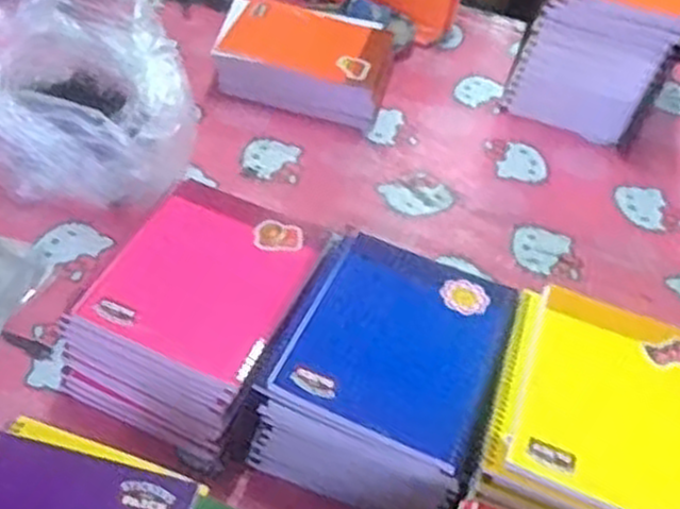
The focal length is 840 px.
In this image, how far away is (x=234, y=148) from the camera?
3.382 feet

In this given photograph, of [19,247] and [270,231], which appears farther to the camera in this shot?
[19,247]

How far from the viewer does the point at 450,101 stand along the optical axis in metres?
1.175

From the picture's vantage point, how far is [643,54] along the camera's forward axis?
3.550ft

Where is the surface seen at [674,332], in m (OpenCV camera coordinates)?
(0.280, 0.068, 0.767)

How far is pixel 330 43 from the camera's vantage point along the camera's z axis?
1135mm

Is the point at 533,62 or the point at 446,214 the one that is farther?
the point at 533,62

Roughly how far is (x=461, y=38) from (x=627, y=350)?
68.9 centimetres

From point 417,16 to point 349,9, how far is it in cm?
11.6

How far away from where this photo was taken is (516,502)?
622 mm

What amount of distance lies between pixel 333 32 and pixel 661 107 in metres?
0.457

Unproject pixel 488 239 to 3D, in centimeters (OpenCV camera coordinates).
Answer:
(16.2, -1.5, 98.0)

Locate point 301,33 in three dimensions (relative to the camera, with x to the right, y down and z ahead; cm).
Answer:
(-5.4, -29.2, 113.7)

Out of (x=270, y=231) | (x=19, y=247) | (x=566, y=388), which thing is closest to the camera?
(x=566, y=388)

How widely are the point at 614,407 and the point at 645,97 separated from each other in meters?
0.548

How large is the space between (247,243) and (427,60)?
1.962 ft

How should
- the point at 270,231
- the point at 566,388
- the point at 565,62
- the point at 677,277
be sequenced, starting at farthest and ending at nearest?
the point at 565,62, the point at 677,277, the point at 270,231, the point at 566,388

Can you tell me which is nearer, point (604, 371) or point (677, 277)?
point (604, 371)

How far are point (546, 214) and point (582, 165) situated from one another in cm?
11.5

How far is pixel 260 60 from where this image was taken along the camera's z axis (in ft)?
3.550

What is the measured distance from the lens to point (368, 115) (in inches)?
42.88

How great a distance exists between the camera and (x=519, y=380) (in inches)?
26.94

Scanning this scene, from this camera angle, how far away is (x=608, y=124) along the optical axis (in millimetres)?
1134
